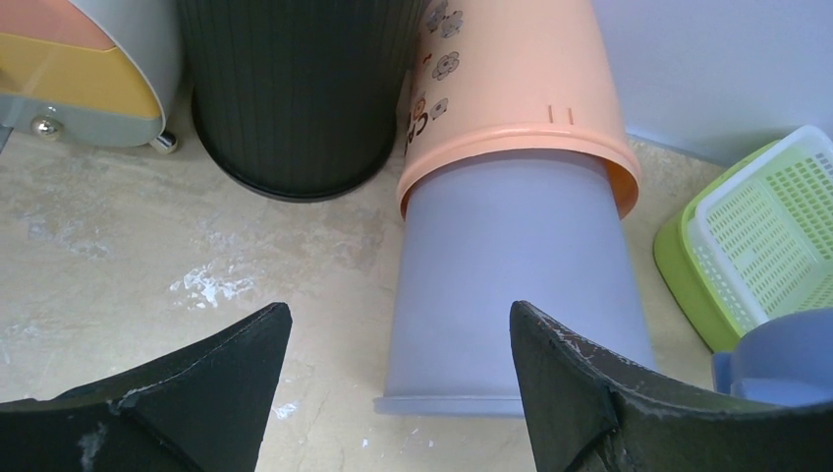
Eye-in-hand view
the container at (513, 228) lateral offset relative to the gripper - right 7.4 cm
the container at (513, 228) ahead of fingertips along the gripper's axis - 13.4 cm
